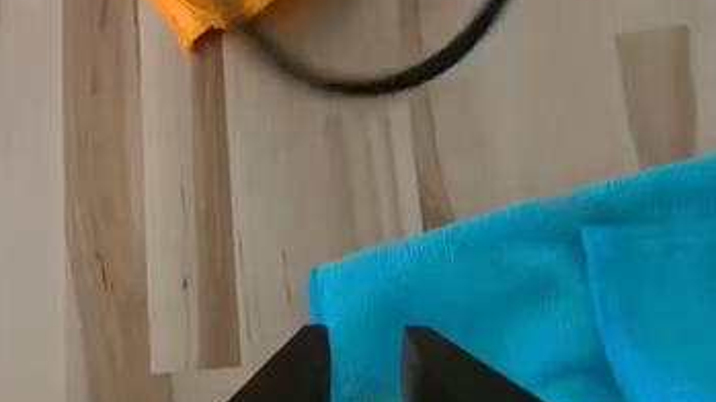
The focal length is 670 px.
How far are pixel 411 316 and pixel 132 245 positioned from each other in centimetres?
14.3

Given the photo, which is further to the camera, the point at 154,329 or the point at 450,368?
the point at 154,329

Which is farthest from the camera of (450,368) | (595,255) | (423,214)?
(423,214)

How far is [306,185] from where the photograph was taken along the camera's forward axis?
316 mm

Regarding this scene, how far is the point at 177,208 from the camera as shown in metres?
0.32

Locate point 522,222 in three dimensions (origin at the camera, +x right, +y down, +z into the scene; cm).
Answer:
(6.6, 0.9, 27.3)

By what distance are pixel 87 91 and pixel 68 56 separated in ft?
0.08

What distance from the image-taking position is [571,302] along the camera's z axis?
0.869 feet

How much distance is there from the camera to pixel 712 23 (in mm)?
307

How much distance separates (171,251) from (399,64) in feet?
0.46

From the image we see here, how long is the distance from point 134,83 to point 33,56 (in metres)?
0.06

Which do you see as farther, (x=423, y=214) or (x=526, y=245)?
(x=423, y=214)

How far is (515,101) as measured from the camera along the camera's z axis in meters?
0.31

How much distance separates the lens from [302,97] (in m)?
0.33

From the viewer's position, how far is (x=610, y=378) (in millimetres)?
259

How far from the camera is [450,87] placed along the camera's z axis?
0.32m

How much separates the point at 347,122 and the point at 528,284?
11.4 cm

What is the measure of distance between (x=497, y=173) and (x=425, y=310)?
74mm

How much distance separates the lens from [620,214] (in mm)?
269

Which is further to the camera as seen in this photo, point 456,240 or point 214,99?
point 214,99

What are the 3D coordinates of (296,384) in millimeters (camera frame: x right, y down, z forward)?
(-8, 23, 80)

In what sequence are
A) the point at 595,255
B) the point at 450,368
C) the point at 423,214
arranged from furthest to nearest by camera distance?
the point at 423,214 → the point at 595,255 → the point at 450,368

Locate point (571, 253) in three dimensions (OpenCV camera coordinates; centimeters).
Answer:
(8.4, 2.1, 26.8)
